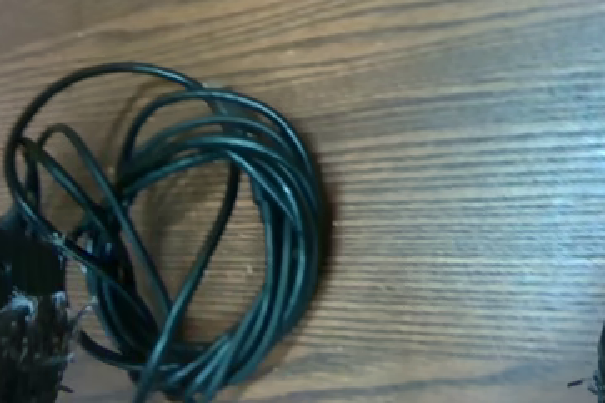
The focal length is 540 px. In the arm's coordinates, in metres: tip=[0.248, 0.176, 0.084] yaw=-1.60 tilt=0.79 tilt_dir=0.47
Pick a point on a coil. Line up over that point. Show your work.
Coil: at (214, 213)
Where the gripper would land: (467, 296)
Offset right in the image ~ -0.109 m
Offset up in the image ~ 0.031 m
Image right, in the arm's axes = (cos(yaw), sin(yaw)) = (cos(-1.60), sin(-1.60)) = (-0.029, -1.000)
Image up, in the arm's axes = (-sin(yaw), cos(yaw)) = (1.000, -0.029)
Move = offset right * image right + offset up * image up = -0.109 * (-0.029, -1.000) + 0.031 * (1.000, -0.029) = (0.034, 0.108) m
Target = tip + move = (0.248, 0.176) + (0.034, 0.108) = (0.282, 0.284) m
Distance to move = sqrt(0.034**2 + 0.108**2) = 0.113 m
Lined up to begin with (within 0.02 m)? 0.113 >= 0.02, so no
